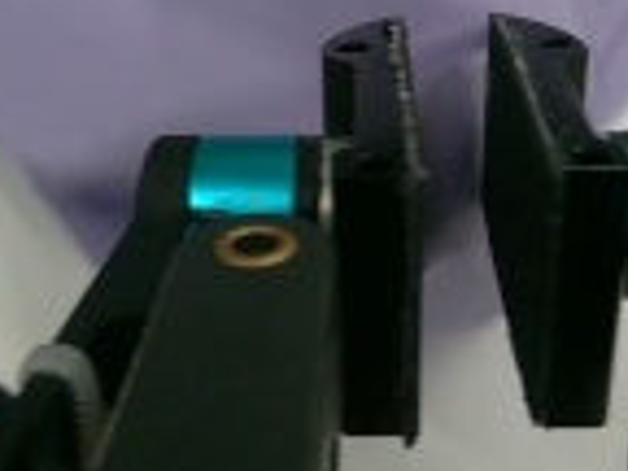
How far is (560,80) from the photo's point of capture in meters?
0.098

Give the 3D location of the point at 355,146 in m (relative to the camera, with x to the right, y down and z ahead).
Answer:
(0.004, -0.009, 0.091)

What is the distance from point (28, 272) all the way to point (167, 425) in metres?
0.117

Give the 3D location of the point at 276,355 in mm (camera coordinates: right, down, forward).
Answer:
(-2, 8, 64)

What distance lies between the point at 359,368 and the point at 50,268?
92 millimetres

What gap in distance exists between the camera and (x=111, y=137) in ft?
0.554

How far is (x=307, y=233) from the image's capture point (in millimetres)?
76

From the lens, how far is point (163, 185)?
0.090 metres

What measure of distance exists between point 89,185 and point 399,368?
90mm

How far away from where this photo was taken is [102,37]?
0.179 metres

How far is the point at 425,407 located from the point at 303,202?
71 mm

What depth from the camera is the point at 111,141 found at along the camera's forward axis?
168 millimetres

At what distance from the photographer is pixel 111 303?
7.8 cm

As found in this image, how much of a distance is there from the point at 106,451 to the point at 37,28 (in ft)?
0.454

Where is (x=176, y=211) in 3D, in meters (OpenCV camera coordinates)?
(-0.012, -0.002, 0.088)

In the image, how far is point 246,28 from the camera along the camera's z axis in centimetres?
18.2

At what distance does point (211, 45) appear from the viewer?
181mm
